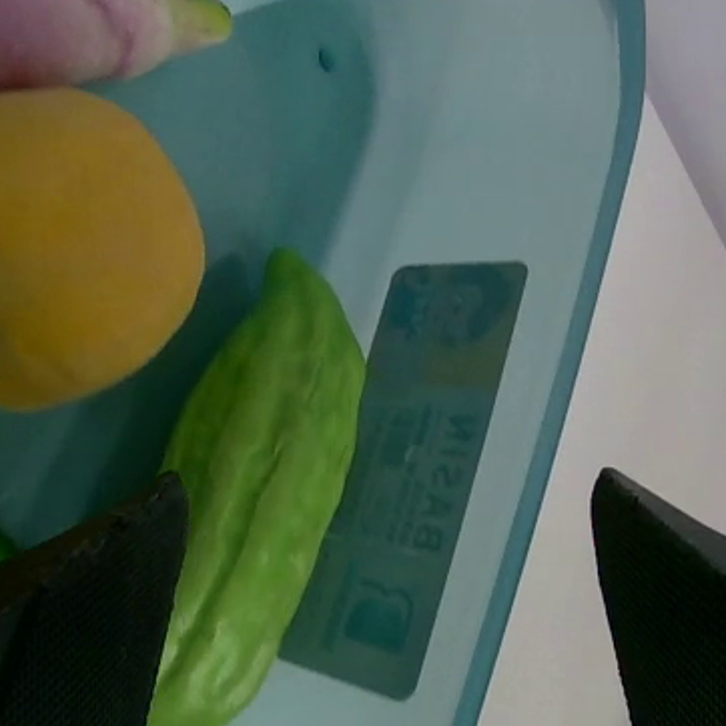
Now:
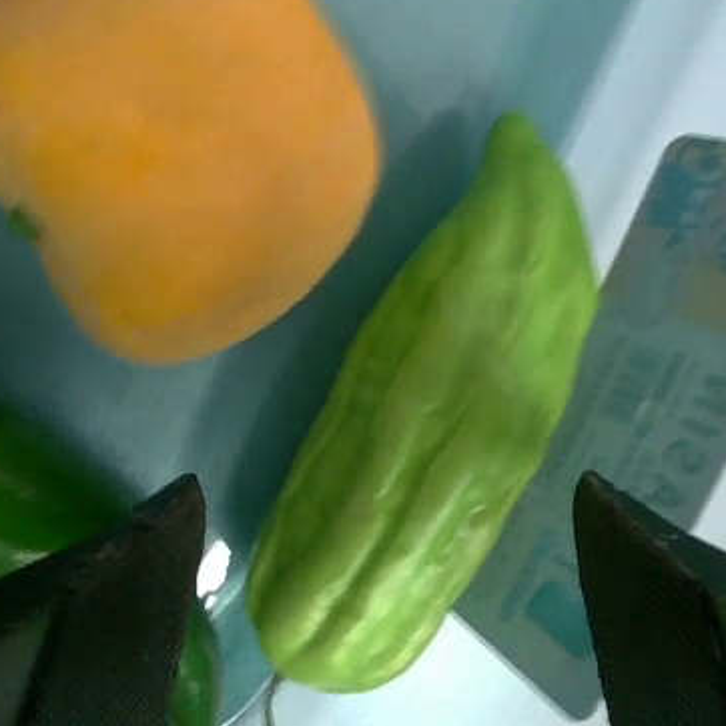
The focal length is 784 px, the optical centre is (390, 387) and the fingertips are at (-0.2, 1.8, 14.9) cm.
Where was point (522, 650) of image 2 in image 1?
[346, 666]
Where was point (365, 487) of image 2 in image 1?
[208, 521]
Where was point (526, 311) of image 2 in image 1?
[317, 373]
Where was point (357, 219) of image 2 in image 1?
[193, 297]
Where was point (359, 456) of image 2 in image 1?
[200, 496]
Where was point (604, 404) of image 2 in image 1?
[380, 456]
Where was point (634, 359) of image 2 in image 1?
[396, 420]
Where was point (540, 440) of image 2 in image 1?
[339, 478]
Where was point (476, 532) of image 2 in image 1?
[297, 559]
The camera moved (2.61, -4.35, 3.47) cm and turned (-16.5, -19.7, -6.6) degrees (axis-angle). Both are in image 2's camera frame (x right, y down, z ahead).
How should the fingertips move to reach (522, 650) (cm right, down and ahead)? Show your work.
In image 1: (346, 666)
Lens distortion: small
Without the rotation = (346, 666) rotated by (16.5, 19.7, 6.6) degrees = (599, 442)
Disparity in y = 442 - 650 = -208 px
Pixels from centre = 442 - 387 = 55 px
Depth = (focal length × move down - pixels from centre × move ahead) / disparity = (784 × (-4.35) - 55 × 3.47) / (-208) = (-3410.4 - 190.85) / (-208) = -3601.25 / (-208) = 17.3 cm
Right of the camera = (x - centre x) × depth / focal length = (522 - 390) × 17.3 / 784 = 2.9 cm
Down from the camera = (y - centre y) × depth / focal length = (650 - 387) × 17.3 / 784 = 5.8 cm
From the fingertips = (right, down, depth) - fingertips = (2.9, 5.8, 17.3) - (-0.2, 1.8, 14.9) = (3.1, 4.0, 2.4) cm
Would the fingertips close on that exact spot? no
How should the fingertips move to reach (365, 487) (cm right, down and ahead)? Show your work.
In image 1: (208, 521)
Lens distortion: small
Without the rotation = (208, 521) rotated by (16.5, 19.7, 6.6) degrees = (482, 286)
Disparity in y = 286 - 487 = -201 px
Pixels from centre = 286 - 387 = -101 px
Depth = (focal length × move down - pixels from centre × move ahead) / disparity = (784 × (-4.35) - (-101) × 3.47) / (-201) = (-3410.4 - (-350.47)) / (-201) = -3059.93 / (-201) = 15.2 cm
Right of the camera = (x - centre x) × depth / focal length = (365 - 390) × 15.2 / 784 = -0.5 cm
Down from the camera = (y - centre y) × depth / focal length = (487 - 387) × 15.2 / 784 = 1.9 cm
From the fingertips = (right, down, depth) - fingertips = (-0.5, 1.9, 15.2) - (-0.2, 1.8, 14.9) = (-0.3, 0.1, 0.3) cm
Would the fingertips close on that exact spot? yes
